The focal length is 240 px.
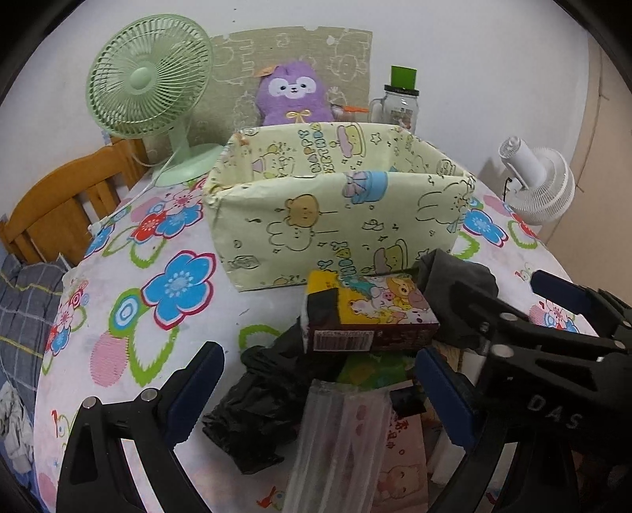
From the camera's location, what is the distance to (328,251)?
17.3 centimetres

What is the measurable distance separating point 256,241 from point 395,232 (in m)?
0.098

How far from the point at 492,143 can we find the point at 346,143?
0.691 m

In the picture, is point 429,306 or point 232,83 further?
point 232,83

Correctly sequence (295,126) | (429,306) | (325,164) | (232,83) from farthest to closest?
(232,83), (325,164), (295,126), (429,306)

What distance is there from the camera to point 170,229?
0.269 meters

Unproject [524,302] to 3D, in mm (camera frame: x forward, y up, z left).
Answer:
(185, -28, -216)

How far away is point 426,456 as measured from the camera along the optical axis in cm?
10.6

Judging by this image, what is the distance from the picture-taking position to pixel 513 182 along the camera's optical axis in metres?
0.508

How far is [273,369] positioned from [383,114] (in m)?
0.491

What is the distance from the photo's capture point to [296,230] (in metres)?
0.153

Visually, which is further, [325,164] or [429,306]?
[325,164]

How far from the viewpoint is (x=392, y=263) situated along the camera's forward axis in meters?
0.195

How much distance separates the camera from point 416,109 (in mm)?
375

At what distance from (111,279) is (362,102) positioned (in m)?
0.606

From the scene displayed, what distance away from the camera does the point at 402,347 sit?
5.02 inches

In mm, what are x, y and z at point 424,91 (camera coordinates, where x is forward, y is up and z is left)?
(447, 476, -272)
